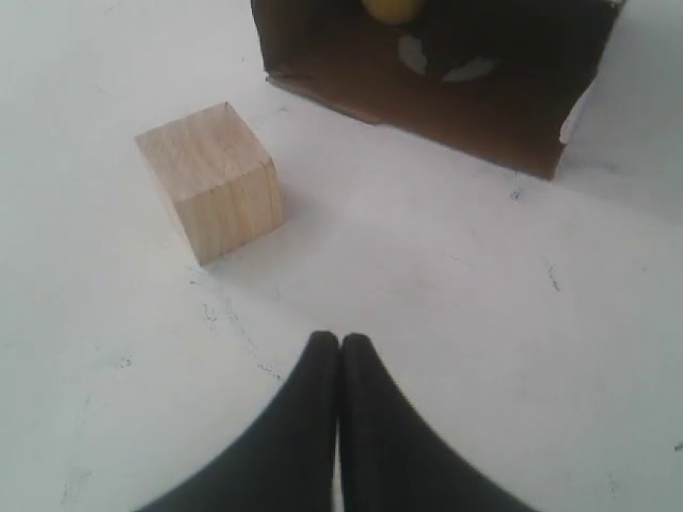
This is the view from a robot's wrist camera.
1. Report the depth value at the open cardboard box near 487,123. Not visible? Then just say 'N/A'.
Somewhere near 39.9 cm.
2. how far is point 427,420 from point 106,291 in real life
Around 20.3 cm.
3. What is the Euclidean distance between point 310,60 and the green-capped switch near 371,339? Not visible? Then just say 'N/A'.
N/A
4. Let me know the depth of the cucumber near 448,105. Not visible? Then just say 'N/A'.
N/A
